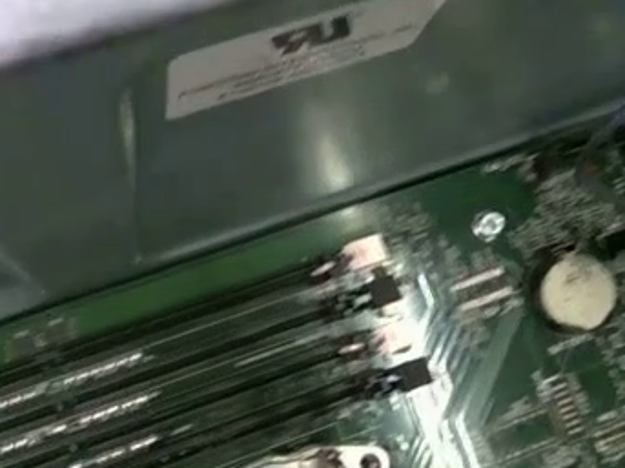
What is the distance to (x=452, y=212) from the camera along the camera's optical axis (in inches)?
7.81

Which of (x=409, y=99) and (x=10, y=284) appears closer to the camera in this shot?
(x=409, y=99)

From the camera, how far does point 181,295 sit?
0.18 m

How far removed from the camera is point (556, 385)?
196mm

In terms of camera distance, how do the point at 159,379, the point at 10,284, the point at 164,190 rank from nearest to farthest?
the point at 164,190, the point at 10,284, the point at 159,379

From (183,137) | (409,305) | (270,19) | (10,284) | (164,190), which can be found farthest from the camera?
(409,305)

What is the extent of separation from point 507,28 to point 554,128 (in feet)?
0.36

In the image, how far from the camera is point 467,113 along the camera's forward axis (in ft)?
0.47

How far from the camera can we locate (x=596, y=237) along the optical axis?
0.678 feet

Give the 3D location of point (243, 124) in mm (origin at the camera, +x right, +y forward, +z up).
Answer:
(-9, 92, 14)

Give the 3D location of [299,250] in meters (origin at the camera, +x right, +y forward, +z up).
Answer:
(-0.004, 0.185, -0.004)

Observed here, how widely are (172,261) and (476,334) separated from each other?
81 mm

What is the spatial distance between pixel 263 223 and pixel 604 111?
0.10m

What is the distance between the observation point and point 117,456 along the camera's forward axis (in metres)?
0.17

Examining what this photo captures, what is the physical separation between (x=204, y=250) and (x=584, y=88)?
90 mm

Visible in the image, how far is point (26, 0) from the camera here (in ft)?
0.10

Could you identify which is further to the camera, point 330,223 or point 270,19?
point 330,223

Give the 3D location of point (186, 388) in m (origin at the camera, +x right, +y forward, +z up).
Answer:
(-0.030, 0.171, -0.038)

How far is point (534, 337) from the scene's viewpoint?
197 mm

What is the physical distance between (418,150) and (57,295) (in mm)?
88

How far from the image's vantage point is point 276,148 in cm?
11.0

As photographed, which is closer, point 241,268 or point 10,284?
point 10,284

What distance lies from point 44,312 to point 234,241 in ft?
0.16
